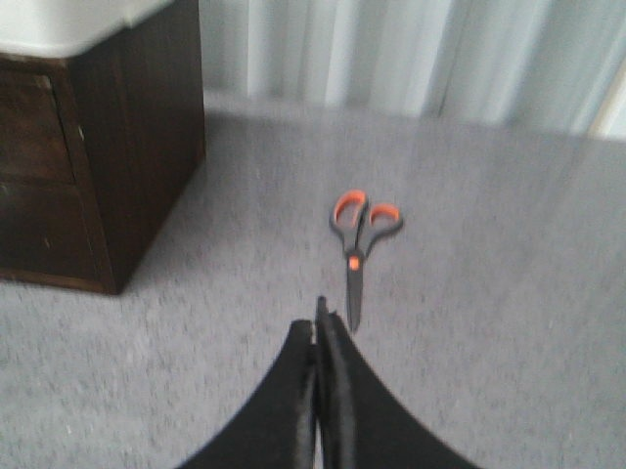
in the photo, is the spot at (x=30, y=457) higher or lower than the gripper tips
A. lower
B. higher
A.
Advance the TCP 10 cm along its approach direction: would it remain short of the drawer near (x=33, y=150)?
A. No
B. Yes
B.
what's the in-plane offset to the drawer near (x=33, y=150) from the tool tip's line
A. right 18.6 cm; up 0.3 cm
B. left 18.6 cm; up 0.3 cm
B.
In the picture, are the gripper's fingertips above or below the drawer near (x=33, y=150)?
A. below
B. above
A.
